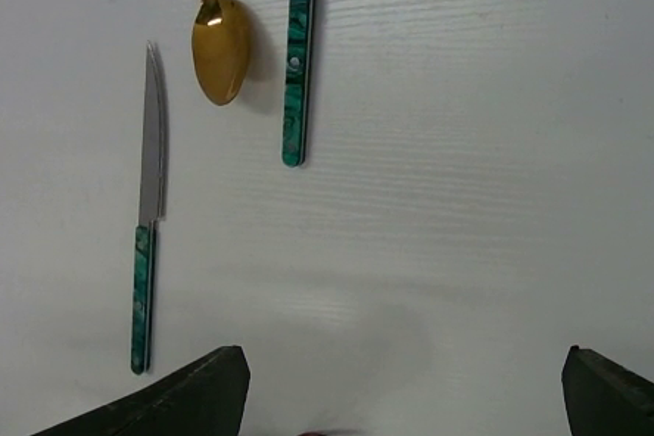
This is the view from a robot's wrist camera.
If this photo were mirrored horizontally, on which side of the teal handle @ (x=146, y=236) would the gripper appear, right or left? left
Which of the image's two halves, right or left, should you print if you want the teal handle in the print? left
